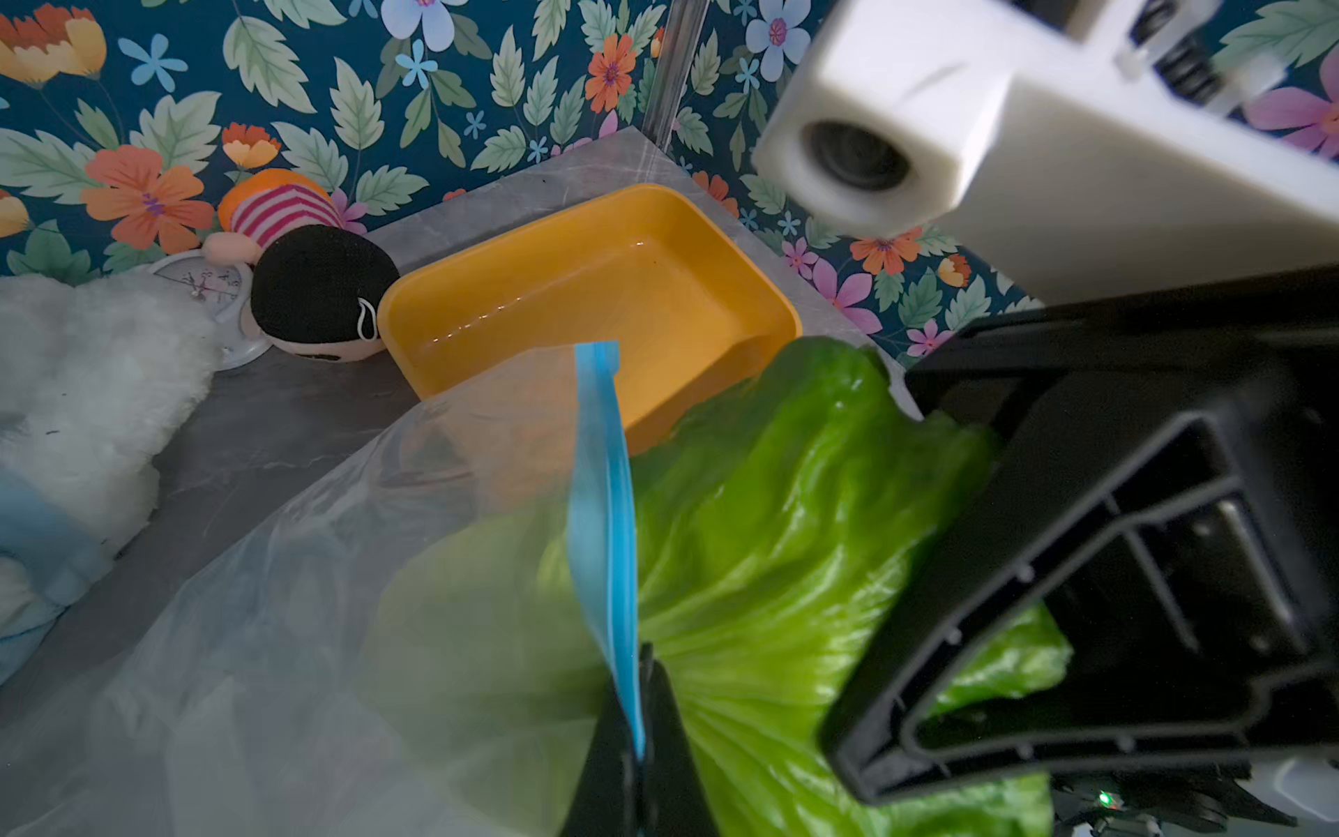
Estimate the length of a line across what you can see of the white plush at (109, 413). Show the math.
True size ≈ 15.3 cm
Opposite edges: (109, 277), (109, 555)
Size in pixels = 555 − 277 = 278 px
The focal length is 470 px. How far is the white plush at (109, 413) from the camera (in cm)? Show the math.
Distance from the camera = focal length × true size ÷ size in pixels = 470 × 15.3 ÷ 278 = 25.9 cm
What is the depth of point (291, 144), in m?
0.40
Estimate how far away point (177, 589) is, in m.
0.31
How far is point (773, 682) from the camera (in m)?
0.09
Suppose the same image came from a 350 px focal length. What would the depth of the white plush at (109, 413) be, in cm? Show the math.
Distance from the camera = focal length × true size ÷ size in pixels = 350 × 15.3 ÷ 278 = 19.3 cm
